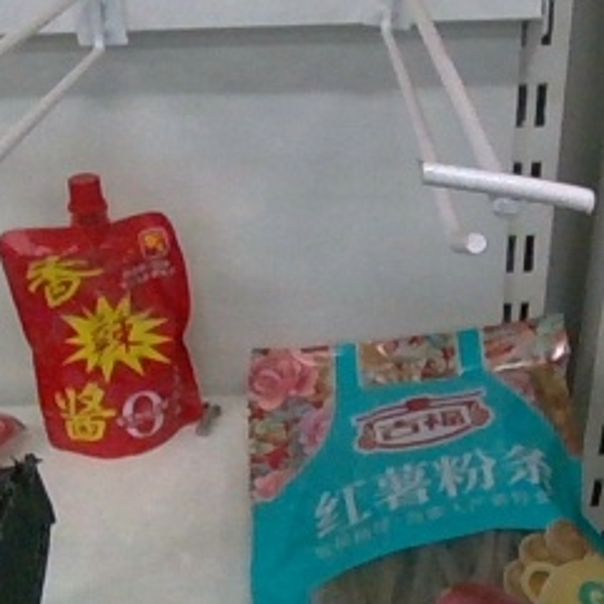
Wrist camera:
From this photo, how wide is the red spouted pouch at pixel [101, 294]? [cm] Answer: around 9.4 cm
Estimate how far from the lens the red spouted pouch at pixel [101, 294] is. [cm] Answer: around 56.3 cm
